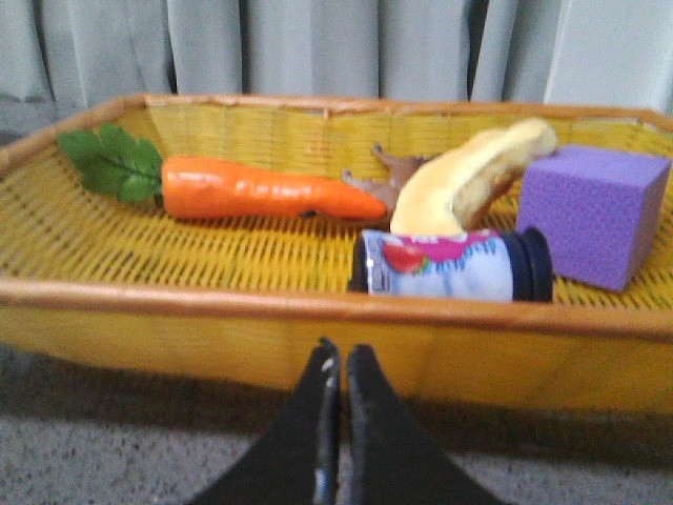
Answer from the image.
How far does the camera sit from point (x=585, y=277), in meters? approx. 0.282 meters
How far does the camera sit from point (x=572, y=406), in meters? approx. 0.191 meters
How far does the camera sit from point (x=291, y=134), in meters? approx. 0.395 meters
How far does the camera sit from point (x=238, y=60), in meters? approx. 0.601 meters
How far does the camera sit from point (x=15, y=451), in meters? approx. 0.185 meters
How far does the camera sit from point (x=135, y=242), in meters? approx. 0.304 meters
